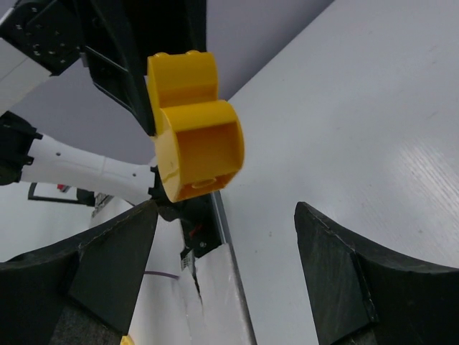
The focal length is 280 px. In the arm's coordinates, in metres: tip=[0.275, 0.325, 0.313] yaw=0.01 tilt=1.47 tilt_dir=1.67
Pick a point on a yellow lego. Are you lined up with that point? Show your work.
Yellow lego: at (198, 140)
Spot straight below the gripper: (225, 206)
Gap right in the image: about 0.017 m (measured parallel to the ground, though from here the point appears left of the landing spot)
Gap up in the image: about 0.012 m
Image right, in the arm's axes = (cos(yaw), sin(yaw)) = (cos(0.01), sin(0.01)) = (1.000, 0.010)
Image up, in the arm's axes = (-sin(yaw), cos(yaw)) = (-0.010, 1.000)
Move = gap right * image right + gap up * image up = 0.017 * (1.000, 0.010) + 0.012 * (-0.010, 1.000) = (0.017, 0.012) m
Goal = tip + move = (0.275, 0.325) + (0.017, 0.012) = (0.292, 0.337) m
Distance to move = sqrt(0.017^2 + 0.012^2) = 0.021 m
Lined up (within 0.02 m)? 0.021 >= 0.02, so no
